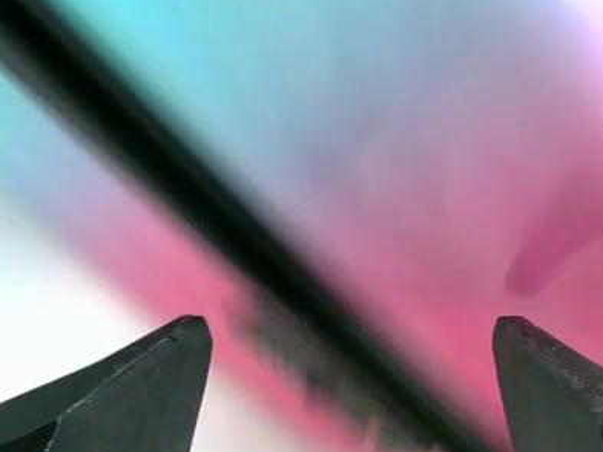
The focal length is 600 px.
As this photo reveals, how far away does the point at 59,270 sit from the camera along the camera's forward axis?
26.7 cm

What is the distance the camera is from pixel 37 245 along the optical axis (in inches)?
10.42

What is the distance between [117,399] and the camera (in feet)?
0.33

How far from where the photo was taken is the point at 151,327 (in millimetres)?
282

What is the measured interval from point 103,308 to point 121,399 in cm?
18.0

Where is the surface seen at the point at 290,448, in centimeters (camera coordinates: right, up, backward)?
(-0.5, -11.6, -30.9)

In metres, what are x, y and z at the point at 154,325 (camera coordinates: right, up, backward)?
(-0.067, -0.046, -0.282)

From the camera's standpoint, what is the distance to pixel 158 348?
0.399ft

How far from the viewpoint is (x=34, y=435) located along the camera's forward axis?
79mm

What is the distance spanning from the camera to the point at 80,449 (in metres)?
0.09

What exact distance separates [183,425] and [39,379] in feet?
0.47

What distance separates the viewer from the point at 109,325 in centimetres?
27.3

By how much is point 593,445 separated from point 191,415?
9.1 cm

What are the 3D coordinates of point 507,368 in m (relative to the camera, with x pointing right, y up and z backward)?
(0.047, -0.033, -0.132)

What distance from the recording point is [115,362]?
0.371ft
